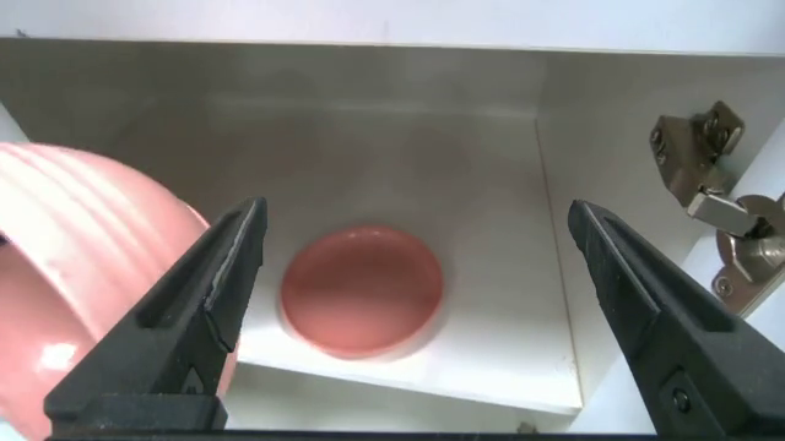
**How much is the width of the red dish? No need to be exact.**
I'd estimate 18 cm.

**What depth does the camera see the shelf at? No need to be exact.**
Maybe 38 cm.

**How far back from the lens is the red dish? No need to be exact.**
The red dish sits about 43 cm away.

